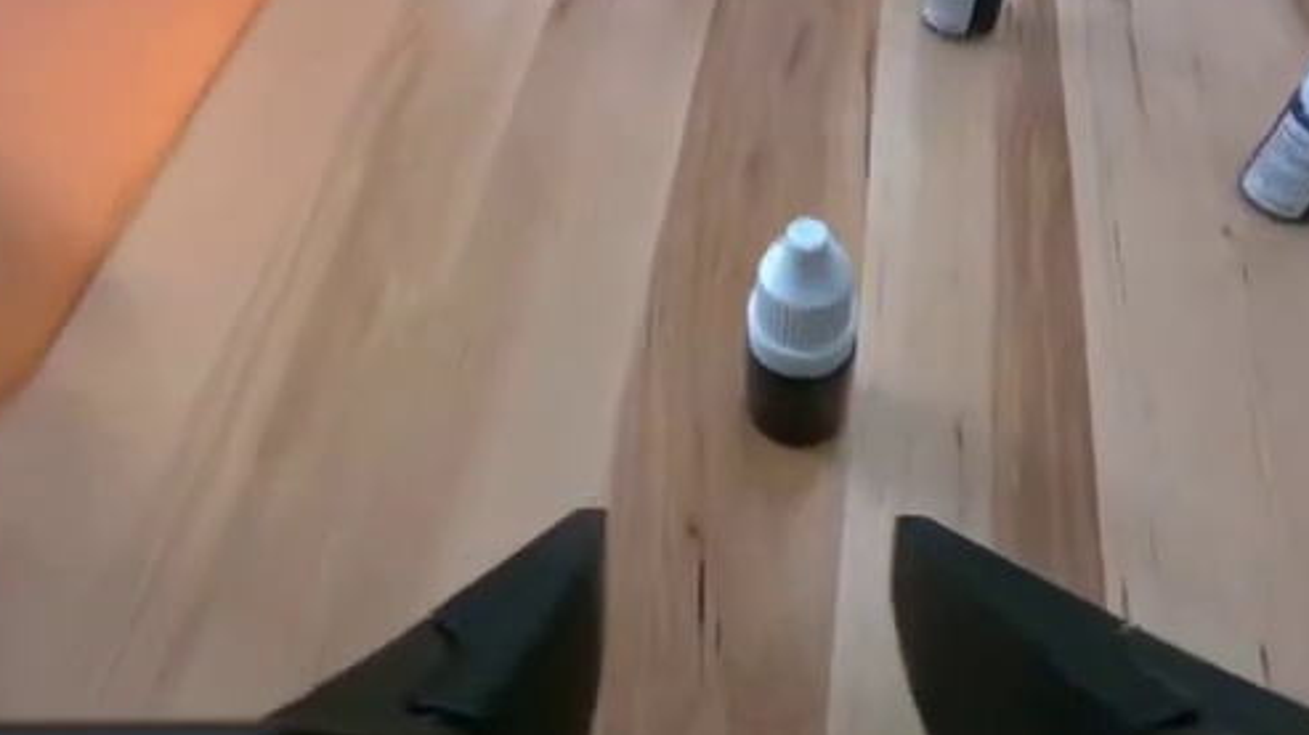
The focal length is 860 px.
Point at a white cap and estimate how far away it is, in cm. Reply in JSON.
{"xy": [803, 306], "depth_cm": 12.5}
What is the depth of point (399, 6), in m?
0.233
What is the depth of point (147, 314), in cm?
18.3
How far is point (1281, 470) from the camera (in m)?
0.148
